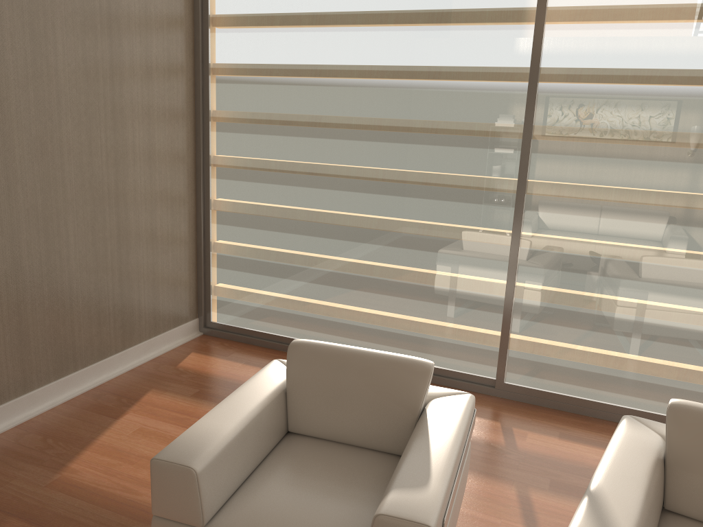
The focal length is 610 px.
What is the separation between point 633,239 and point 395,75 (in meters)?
1.62

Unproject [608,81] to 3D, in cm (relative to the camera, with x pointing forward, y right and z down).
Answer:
(314, 133, -94)

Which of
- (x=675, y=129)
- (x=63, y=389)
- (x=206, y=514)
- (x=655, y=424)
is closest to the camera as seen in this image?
(x=206, y=514)

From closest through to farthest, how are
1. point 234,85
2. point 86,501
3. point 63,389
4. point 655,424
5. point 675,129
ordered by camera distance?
1. point 655,424
2. point 86,501
3. point 675,129
4. point 63,389
5. point 234,85

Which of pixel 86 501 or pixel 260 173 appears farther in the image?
pixel 260 173

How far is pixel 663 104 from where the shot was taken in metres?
3.06

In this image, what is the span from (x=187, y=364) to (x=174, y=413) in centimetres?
67

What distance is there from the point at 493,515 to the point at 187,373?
6.86 feet

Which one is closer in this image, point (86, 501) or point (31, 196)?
point (86, 501)

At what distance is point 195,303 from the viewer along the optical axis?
446cm

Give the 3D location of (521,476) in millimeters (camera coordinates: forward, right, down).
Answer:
(2879, 803, 1008)

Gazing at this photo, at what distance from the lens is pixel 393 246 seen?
381 cm

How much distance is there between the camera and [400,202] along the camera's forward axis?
12.3 feet

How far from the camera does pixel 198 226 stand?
4.34 metres

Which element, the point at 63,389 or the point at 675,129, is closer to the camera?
the point at 675,129

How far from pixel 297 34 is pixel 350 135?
711 millimetres

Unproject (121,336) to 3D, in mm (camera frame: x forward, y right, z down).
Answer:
(3803, -1434, 457)

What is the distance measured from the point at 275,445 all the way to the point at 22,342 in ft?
5.44

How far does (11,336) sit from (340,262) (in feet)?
6.28

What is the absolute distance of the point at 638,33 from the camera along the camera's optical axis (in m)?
3.05

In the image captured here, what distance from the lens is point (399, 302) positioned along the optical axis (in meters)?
3.87

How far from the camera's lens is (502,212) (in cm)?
351

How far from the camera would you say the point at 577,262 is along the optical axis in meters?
3.37
